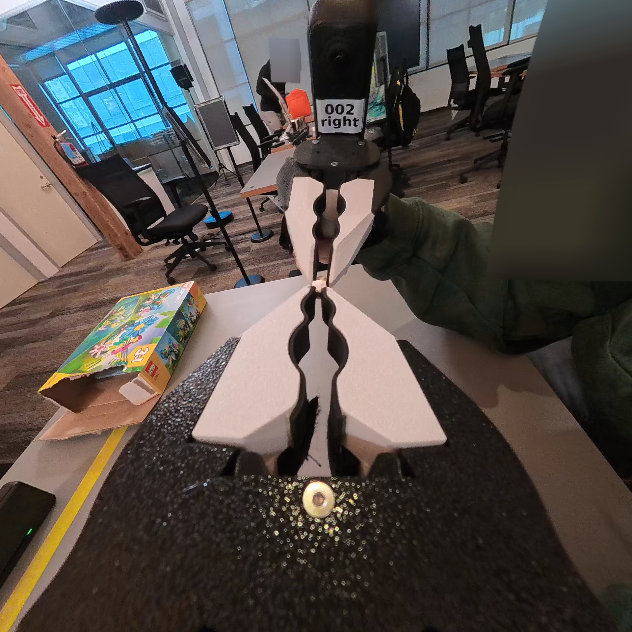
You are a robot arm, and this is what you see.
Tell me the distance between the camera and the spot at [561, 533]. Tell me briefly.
The depth of the spot at [561, 533] is 0.22 meters.
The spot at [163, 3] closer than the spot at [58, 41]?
No
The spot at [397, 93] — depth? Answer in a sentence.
The spot at [397, 93] appears at a camera distance of 2.50 meters.
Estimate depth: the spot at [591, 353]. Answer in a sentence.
The spot at [591, 353] lies at roughly 0.28 meters from the camera.
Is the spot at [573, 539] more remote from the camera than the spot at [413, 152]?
No
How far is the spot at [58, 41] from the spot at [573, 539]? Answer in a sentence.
The spot at [58, 41] and the spot at [573, 539] sit about 6.56 meters from each other.
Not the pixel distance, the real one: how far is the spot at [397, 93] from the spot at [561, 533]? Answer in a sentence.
Taking depth into account, the spot at [397, 93] and the spot at [561, 533] are 3.27 meters apart.
